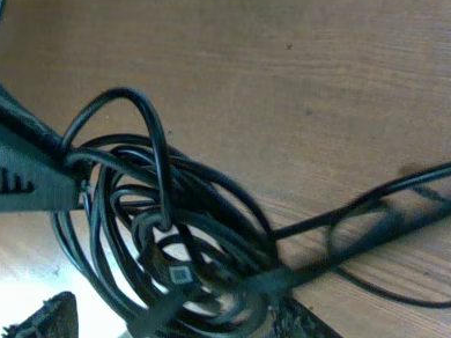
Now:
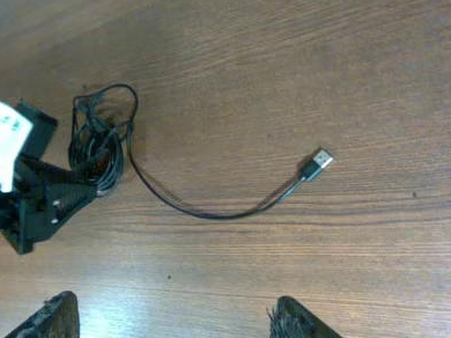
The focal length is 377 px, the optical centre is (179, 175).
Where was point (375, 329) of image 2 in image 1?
out of view
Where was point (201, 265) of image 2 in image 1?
[364, 317]
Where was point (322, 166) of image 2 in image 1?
out of view
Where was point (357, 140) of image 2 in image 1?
out of view
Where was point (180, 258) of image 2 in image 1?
[337, 296]
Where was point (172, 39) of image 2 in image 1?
[450, 32]
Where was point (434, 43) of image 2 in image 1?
out of view
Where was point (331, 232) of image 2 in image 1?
out of view
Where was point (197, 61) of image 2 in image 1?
out of view
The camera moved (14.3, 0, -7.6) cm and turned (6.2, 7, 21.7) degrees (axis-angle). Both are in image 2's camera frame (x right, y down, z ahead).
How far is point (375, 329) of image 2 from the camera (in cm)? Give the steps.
Match in image 1: out of view, so can't triangulate
Estimated depth ≈ 33.2 cm
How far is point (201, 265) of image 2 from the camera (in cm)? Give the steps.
Match in image 1: (364, 317)
Lens distortion: small
Without the rotation = (364, 317) rotated by (-6.2, -7, -21.7) degrees = (361, 285)
Shift in x = 361 - 201 = 160 px
Pixels from centre = 361 - 179 = 182 px
Depth = (focal length * move right - pixels from centre * move ahead) / shift = (377 * 14.3 - 182 * (-7.6)) / 160 = (5391.1 - (-1383.2)) / 160 = 6774.3 / 160 = 42.3 cm
